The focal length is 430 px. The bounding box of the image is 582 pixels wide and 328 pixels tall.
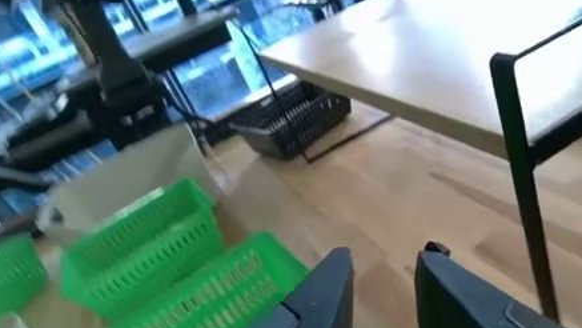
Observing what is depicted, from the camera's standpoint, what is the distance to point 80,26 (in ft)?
2.215

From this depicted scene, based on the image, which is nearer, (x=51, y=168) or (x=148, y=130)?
(x=148, y=130)

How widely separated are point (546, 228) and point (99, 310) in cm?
38.8

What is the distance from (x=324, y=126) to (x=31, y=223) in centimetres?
51.9

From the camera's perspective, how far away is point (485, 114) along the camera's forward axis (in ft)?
0.591

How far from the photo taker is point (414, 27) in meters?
0.341

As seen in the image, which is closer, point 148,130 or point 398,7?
point 398,7

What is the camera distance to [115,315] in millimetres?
417

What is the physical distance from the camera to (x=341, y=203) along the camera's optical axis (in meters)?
0.451

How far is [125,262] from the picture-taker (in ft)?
1.334

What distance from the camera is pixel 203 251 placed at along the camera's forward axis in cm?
44.8

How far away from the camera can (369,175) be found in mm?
476

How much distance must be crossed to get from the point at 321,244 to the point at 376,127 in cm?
22.7

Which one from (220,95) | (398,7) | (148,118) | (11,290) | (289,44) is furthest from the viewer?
(220,95)

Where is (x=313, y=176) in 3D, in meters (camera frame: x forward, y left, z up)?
(0.526, -0.029, -0.016)

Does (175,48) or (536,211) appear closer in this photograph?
(536,211)

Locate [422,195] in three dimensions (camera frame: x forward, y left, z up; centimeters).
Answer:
(40.3, -12.7, -3.0)

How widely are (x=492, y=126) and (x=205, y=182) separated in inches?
16.81

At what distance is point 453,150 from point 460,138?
0.275 meters

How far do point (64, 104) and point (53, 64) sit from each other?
2277mm

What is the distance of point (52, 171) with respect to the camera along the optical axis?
44.38 inches

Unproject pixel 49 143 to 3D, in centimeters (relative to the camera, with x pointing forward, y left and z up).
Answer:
(109.7, 56.3, 4.6)

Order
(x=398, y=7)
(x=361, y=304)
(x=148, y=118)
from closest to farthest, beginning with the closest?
(x=361, y=304) → (x=398, y=7) → (x=148, y=118)
